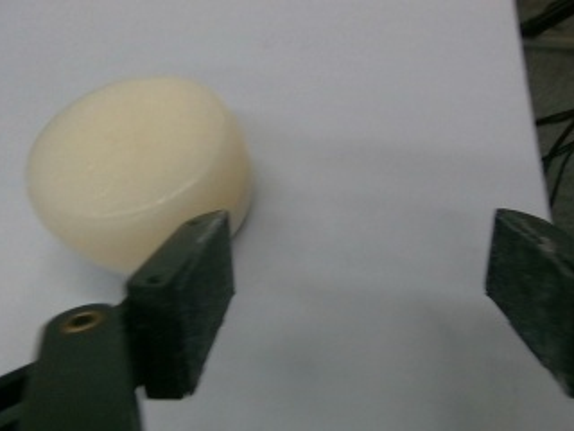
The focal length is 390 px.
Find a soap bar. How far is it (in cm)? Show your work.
Position in the image: (139, 166)
Edges: (36, 210), (239, 133)
Apparent size = √((239 − 36)² + (210 − 133)²) = 217 px
Physical size ≈ 6.1 cm
Distance from the camera = focal length × physical size ÷ apparent size = 390 × 6.1 ÷ 217 = 11.0 cm
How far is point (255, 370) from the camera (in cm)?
11.2
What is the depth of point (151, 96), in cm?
12.5
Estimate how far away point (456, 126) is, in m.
0.155
